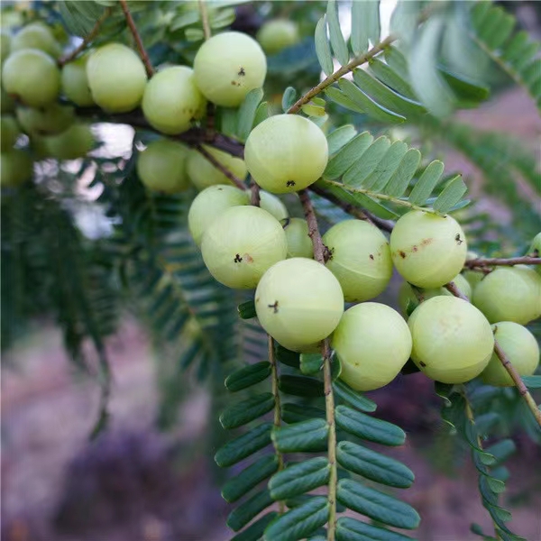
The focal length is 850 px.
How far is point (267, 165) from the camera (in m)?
0.23
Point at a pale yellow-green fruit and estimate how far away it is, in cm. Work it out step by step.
Position in the image: (298, 303)
Edges: (296, 257), (301, 350)
Size in pixels = sqrt((301 - 296)^2 + (350 - 257)^2) = 93 px
Physical size: about 2.4 cm
Depth = focal length * physical size / size in pixels = 850 * 2.4 / 93 = 21.9 cm
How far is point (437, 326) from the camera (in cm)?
22.9
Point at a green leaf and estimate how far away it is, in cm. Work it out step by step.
Position in the image: (377, 505)
Edges: (338, 488), (418, 523)
Size in pixels = sqrt((418 - 338)^2 + (523 - 488)^2) = 87 px
Physical size: about 2.3 cm
Depth = focal length * physical size / size in pixels = 850 * 2.3 / 87 = 22.5 cm
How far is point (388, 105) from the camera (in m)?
0.24
